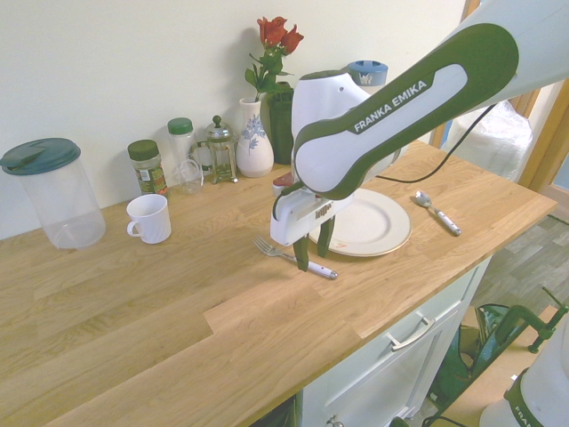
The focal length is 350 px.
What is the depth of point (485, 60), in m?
0.285
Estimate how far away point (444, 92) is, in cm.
30.9
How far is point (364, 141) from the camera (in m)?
0.367
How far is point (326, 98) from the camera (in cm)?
47.5
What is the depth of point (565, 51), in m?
0.279
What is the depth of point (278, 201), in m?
0.529
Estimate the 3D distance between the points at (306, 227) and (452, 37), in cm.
34.9
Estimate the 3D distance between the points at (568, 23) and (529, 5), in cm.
3.2
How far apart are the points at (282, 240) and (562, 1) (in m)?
0.413
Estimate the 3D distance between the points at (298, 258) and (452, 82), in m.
0.411
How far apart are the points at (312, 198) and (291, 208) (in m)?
0.050
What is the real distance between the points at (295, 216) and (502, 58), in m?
0.338
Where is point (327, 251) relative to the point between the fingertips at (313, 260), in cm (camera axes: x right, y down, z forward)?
2.8, -1.7, 0.6
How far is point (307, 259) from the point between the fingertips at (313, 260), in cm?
4.4
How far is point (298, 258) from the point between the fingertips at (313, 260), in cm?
4.9
